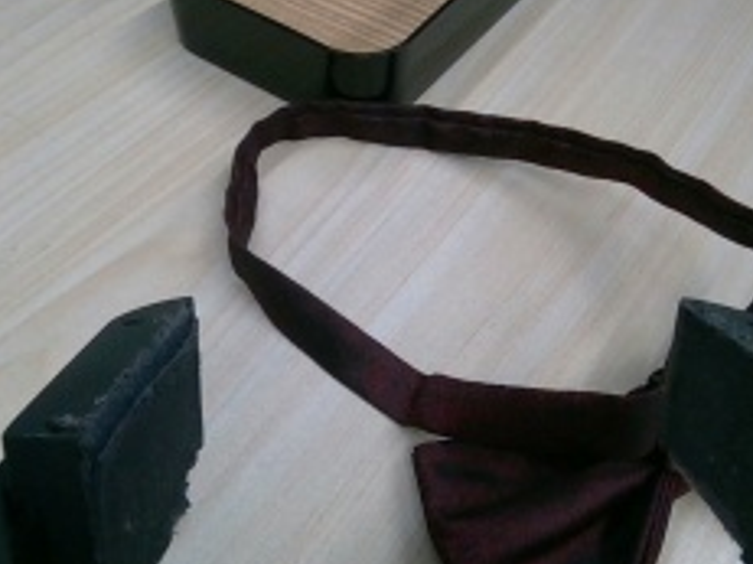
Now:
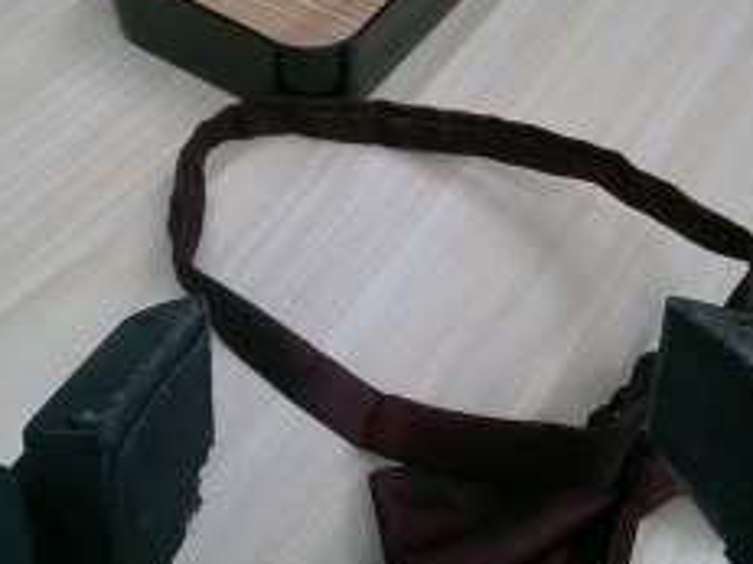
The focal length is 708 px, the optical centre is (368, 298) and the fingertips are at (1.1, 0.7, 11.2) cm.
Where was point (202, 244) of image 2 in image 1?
[255, 234]
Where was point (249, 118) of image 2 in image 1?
[299, 121]
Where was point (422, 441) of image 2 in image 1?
[464, 416]
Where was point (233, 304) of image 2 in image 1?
[285, 288]
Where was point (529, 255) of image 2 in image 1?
[566, 253]
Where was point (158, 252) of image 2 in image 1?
[212, 241]
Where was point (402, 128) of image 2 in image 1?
[445, 132]
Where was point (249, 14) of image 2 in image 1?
[302, 24]
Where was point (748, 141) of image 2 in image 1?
out of view
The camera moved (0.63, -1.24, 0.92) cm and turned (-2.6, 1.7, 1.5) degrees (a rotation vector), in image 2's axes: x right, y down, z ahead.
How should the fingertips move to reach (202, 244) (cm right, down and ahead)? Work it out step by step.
Same point in image 1: (255, 234)
Lens distortion: small
Without the rotation = (255, 234) rotated by (2.6, -1.7, -1.5) degrees = (231, 204)
Parallax in y = 204 - 244 = -40 px
Pixels from centre = 204 - 298 = -94 px
Depth = (focal length · move down - pixels from centre · move ahead) / parallax = (708 · (-1.24) - (-94) · 0.92) / (-40) = (-877.92 - (-86.48)) / (-40) = -791.44 / (-40) = 19.8 cm
Right of the camera = (x - centre x) · depth / focal length = (202 - 368) · 19.8 / 708 = -4.6 cm
Down from the camera = (y - centre y) · depth / focal length = (244 - 298) · 19.8 / 708 = -1.5 cm
Offset = (right, down, depth) - fingertips = (-4.6, -1.5, 19.8) - (1.1, 0.7, 11.2) = (-5.7, -2.2, 8.6) cm
Would the fingertips close on that exact spot? no
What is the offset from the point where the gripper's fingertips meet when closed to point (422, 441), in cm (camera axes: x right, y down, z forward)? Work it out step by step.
Same point in image 1: (464, 416)
Lens distortion: small
Without the rotation = (464, 416) rotated by (2.6, -1.7, -1.5) degrees = (445, 381)
Parallax in y = 381 - 441 = -60 px
Pixels from centre = 381 - 298 = 83 px
Depth = (focal length · move down - pixels from centre · move ahead) / parallax = (708 · (-1.24) - 83 · 0.92) / (-60) = (-877.92 - 76.36) / (-60) = -954.28 / (-60) = 15.9 cm
Right of the camera = (x - centre x) · depth / focal length = (422 - 368) · 15.9 / 708 = 1.2 cm
Down from the camera = (y - centre y) · depth / focal length = (441 - 298) · 15.9 / 708 = 3.2 cm
Offset = (right, down, depth) - fingertips = (1.2, 3.2, 15.9) - (1.1, 0.7, 11.2) = (0.1, 2.5, 4.7) cm
Would the fingertips close on that exact spot? no
